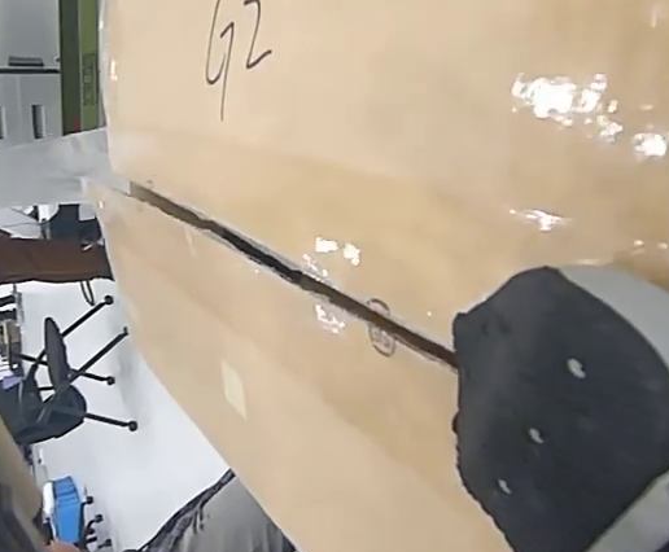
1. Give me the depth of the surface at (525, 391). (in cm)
9.0 cm
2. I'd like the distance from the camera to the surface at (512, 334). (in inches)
3.6 in
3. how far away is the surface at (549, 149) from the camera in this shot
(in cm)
11.4 cm
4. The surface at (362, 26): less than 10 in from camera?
yes
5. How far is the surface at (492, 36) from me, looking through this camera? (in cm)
12.0 cm
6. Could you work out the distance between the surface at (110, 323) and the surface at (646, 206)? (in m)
3.848 m
